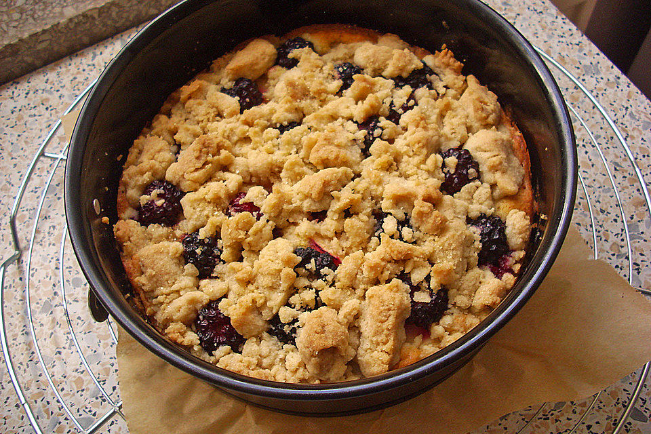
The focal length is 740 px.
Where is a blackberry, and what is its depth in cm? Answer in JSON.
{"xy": [216, 329], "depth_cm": 40.2}
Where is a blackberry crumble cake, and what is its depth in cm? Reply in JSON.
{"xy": [324, 208], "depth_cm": 42.2}
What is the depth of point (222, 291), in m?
0.41
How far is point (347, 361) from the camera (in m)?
0.39
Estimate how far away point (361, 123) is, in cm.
44.8
